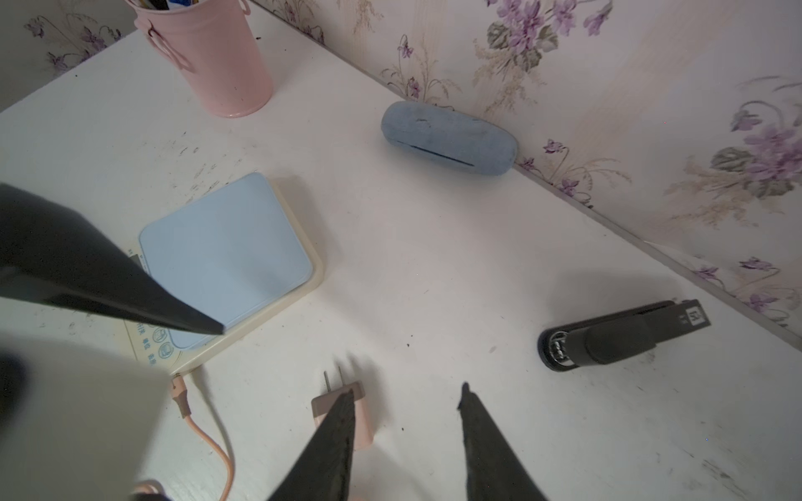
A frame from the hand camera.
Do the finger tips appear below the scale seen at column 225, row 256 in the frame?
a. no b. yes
b.
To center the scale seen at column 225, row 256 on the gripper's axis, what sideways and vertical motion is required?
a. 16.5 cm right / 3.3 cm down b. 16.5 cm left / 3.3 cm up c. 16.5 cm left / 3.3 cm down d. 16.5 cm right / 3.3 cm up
c.
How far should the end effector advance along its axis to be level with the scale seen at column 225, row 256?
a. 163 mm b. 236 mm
a.
